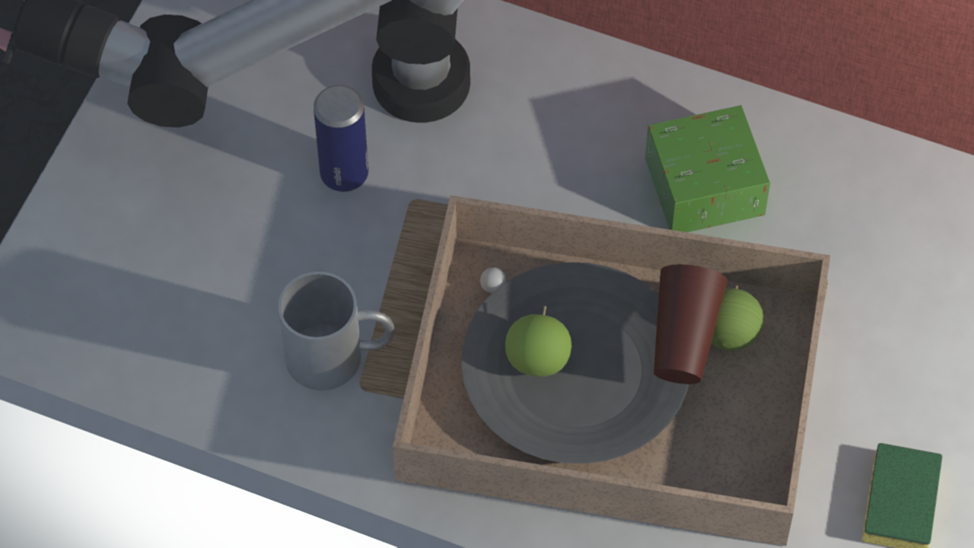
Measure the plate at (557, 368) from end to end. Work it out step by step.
Physical size: about 20.8 cm
Endpoints: (469, 397), (655, 336)
Apparent size = sqrt((655 - 469)^2 + (397 - 336)^2) = 196 px
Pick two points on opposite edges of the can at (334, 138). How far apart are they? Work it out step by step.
Physical size: about 5.1 cm
Endpoints: (317, 140), (365, 136)
Apparent size = sqrt((365 - 317)^2 + (140 - 136)^2) = 48 px
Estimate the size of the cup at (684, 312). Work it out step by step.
Physical size: about 12.0 cm
Endpoints: (667, 381), (696, 266)
Apparent size = sqrt((696 - 667)^2 + (381 - 266)^2) = 119 px
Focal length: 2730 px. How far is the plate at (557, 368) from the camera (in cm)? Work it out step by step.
Depth = focal length * physical size / apparent size = 2730 * 20.8 / 196 = 289.7 cm
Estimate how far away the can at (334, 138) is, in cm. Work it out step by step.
Depth = focal length * physical size / apparent size = 2730 * 5.1 / 48 = 290.1 cm
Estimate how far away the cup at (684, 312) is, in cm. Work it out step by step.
Depth = focal length * physical size / apparent size = 2730 * 12.0 / 119 = 275.3 cm
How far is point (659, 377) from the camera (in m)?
2.78
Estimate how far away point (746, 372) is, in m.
2.84
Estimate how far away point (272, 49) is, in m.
2.85
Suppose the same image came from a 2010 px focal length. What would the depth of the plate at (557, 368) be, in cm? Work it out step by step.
Depth = focal length * physical size / apparent size = 2010 * 20.8 / 196 = 213.3 cm
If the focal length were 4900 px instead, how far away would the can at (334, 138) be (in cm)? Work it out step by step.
Depth = focal length * physical size / apparent size = 4900 * 5.1 / 48 = 520.6 cm
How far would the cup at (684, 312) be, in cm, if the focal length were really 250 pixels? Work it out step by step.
Depth = focal length * physical size / apparent size = 250 * 12.0 / 119 = 25.2 cm
